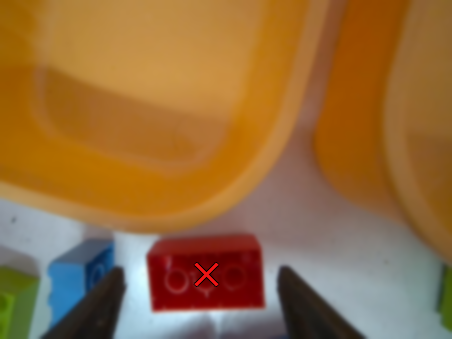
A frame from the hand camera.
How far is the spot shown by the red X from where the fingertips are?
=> 0.4 in
